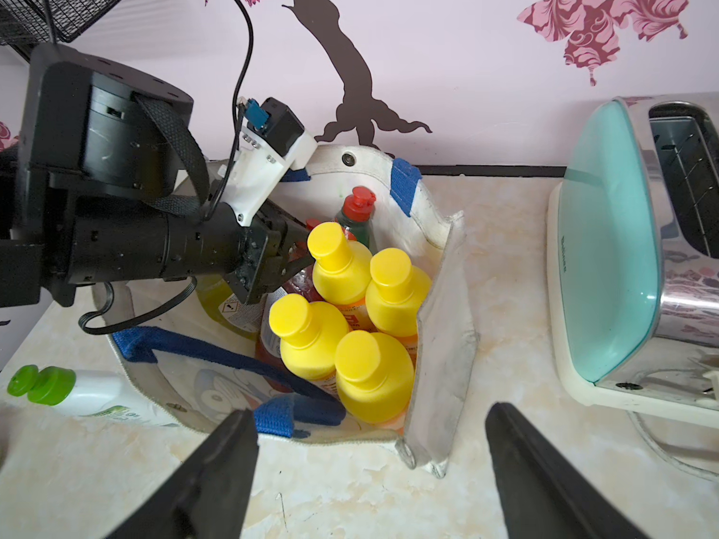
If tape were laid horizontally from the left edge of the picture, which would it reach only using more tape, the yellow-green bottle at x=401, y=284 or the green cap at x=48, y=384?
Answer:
the yellow-green bottle
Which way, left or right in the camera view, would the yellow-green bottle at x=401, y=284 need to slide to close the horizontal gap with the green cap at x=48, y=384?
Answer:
left
